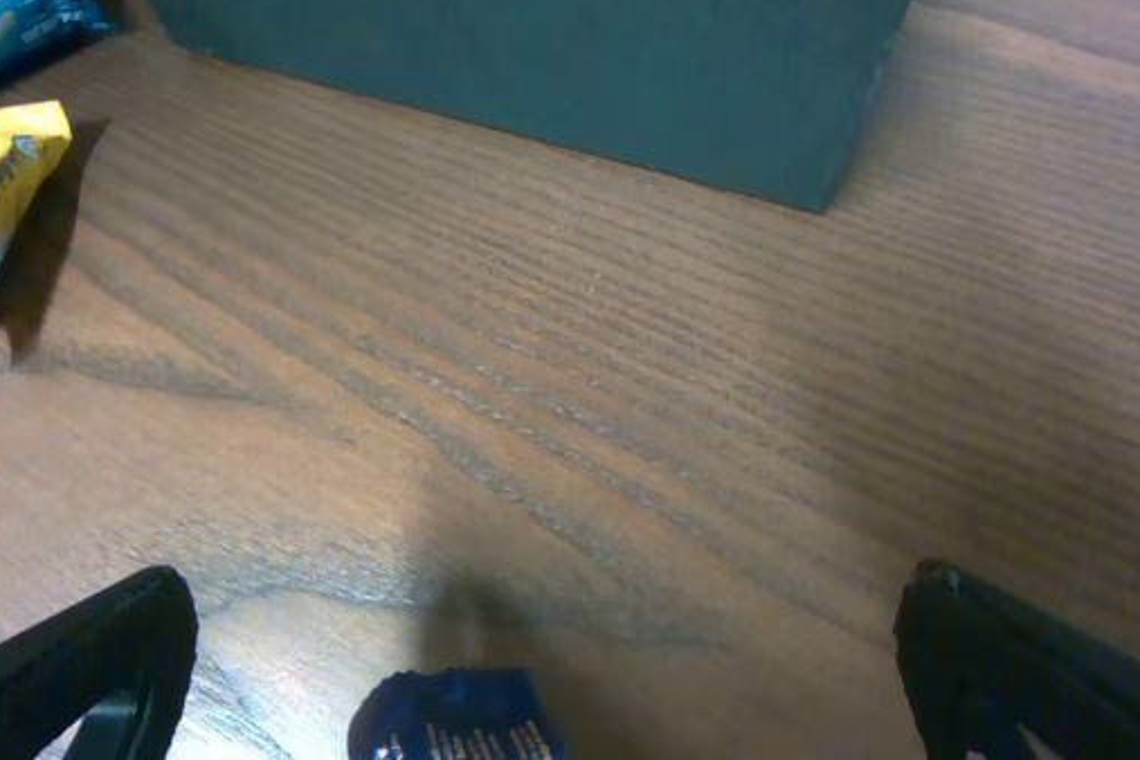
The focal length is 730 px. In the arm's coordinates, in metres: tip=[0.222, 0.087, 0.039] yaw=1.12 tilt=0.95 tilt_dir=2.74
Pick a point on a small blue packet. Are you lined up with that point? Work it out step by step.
Small blue packet: pixel (453, 713)
Spot straight below the gripper: (557, 666)
Error right in the image ≈ -0.015 m
Error up in the image ≈ -0.010 m
Image right, in the arm's axes = (cos(yaw), sin(yaw)) = (cos(1.12), sin(1.12)) = (0.436, 0.900)
Image up, in the arm's axes = (-sin(yaw), cos(yaw)) = (-0.900, 0.436)
Move = error right * image right + error up * image up = -0.015 * (0.436, 0.900) + (-0.010) * (-0.900, 0.436) = (0.002, -0.018) m
Target = tip + move = (0.222, 0.087) + (0.002, -0.018) = (0.224, 0.069) m
Distance to move = sqrt(0.002^2 + (-0.018)^2) = 0.018 m
Lined up (within 0.02 m)? 0.018 < 0.02, so yes
